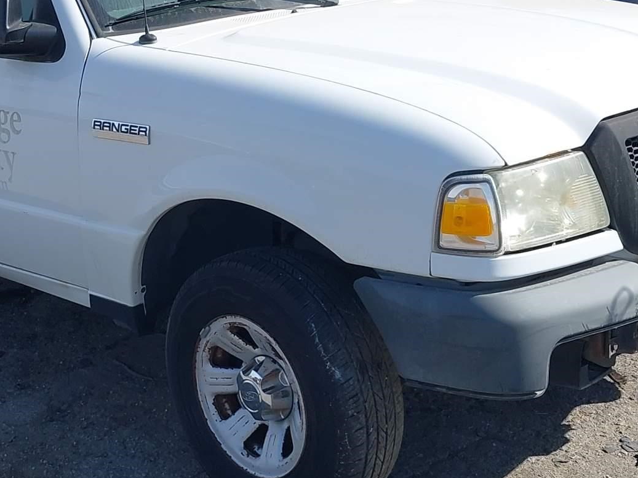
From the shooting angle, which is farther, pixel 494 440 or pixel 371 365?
pixel 494 440

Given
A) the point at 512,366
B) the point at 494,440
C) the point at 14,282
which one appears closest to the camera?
the point at 512,366

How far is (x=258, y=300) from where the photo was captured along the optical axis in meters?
3.63

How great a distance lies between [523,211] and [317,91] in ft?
2.18

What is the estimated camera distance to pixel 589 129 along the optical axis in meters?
3.56

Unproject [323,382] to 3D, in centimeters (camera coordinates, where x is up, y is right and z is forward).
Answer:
(-39, 1, 353)

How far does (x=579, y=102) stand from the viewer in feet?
11.8

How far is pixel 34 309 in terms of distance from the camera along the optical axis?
230 inches

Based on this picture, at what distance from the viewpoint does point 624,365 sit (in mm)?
5099

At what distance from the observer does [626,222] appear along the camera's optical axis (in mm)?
3606

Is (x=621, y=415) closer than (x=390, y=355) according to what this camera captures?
No

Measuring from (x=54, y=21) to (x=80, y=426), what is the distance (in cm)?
152

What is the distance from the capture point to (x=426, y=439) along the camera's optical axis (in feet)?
14.9

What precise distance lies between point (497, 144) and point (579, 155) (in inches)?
11.2

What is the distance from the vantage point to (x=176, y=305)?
12.9 ft

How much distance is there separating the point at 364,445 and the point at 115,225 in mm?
1125

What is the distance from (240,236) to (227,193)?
51 centimetres

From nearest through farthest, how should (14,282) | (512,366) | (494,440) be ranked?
(512,366) → (494,440) → (14,282)

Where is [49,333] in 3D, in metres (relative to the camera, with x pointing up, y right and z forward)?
(-0.42, -1.20, 5.59)

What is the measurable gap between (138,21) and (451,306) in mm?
1604

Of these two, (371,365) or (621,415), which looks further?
(621,415)

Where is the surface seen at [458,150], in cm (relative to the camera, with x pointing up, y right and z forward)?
(23, 36, 334)

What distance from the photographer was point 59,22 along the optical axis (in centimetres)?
423
